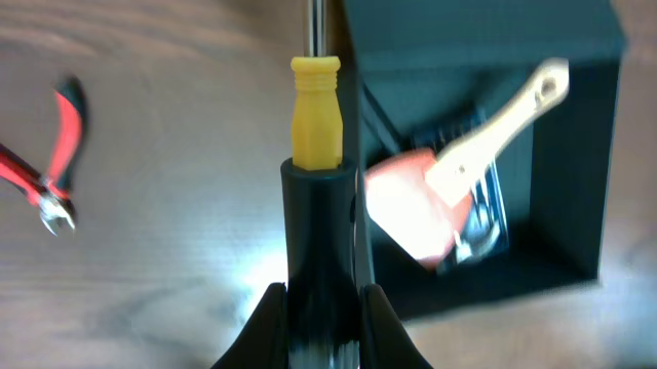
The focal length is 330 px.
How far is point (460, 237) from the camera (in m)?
0.29
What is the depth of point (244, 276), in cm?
29.2
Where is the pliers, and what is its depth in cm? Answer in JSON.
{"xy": [44, 189], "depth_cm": 24.1}
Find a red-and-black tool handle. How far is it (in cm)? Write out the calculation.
Pixel: (69, 93)
Endpoints: (61, 198), (73, 77)
Apparent span = √((73 − 61)² + (198 − 77)²) = 122 px
Actual span ≈ 8.8 cm
Distance = focal length × actual span ÷ apparent span = 330 × 8.8 ÷ 122 = 23.8 cm
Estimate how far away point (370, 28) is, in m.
0.20
